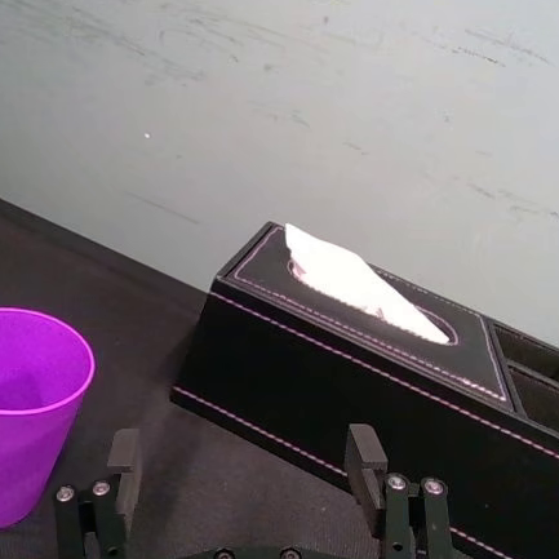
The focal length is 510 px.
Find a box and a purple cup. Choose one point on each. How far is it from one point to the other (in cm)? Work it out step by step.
Box: pixel (495, 412), depth ≈ 25.6 cm
Purple cup: pixel (9, 371), depth ≈ 24.2 cm
Gap in the image plane ≈ 24.1 cm
Depth gap = 25.6 - 24.2 = 1.4 cm
Straight-line distance = √(gap in the image plane² + depth gap²) = √(24.1² + 1.4²) = 24.1 cm
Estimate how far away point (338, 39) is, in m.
0.579
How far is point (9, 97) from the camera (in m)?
0.750
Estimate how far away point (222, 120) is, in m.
0.657
